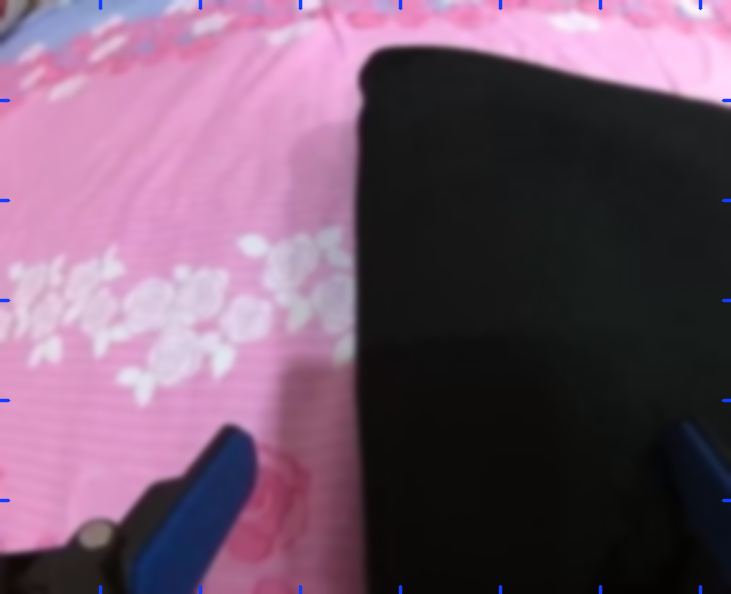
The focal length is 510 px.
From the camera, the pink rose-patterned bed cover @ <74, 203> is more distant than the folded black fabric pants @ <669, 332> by 13 cm.
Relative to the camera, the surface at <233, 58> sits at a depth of 30 cm.
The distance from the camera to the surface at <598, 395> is 11 cm.
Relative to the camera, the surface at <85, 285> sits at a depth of 21 cm.
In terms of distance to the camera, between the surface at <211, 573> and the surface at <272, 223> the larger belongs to the surface at <272, 223>.
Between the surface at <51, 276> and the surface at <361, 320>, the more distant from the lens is the surface at <51, 276>.
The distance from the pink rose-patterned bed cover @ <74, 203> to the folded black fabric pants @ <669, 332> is 28 cm.
